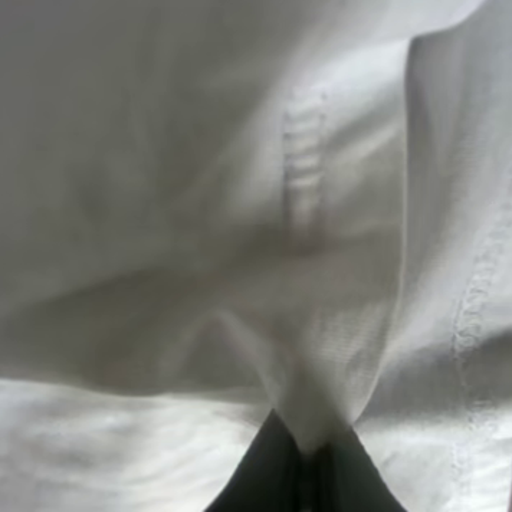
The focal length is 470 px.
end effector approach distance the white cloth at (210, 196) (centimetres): 1.6
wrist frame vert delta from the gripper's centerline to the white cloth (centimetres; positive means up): +4.3
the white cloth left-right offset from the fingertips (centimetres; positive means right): -1.9
